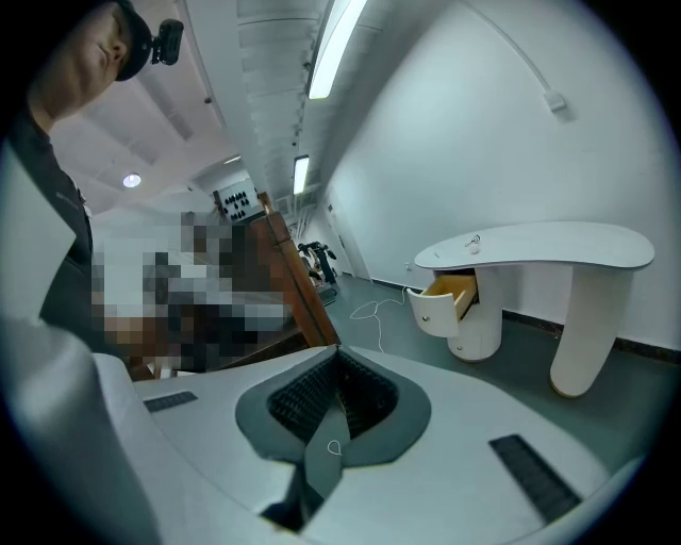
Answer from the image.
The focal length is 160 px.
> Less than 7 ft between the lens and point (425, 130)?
Yes.
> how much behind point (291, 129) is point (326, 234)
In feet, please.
Around 10.5 ft.
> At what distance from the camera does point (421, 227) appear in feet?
Around 4.8 ft.
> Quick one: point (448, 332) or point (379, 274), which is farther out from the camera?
Point (379, 274).
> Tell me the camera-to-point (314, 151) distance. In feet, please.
Around 7.5 ft.
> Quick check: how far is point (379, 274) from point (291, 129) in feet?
Around 8.5 ft.
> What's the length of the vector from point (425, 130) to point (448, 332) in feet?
Around 4.6 ft.
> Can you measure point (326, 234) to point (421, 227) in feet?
Around 11.7 ft.
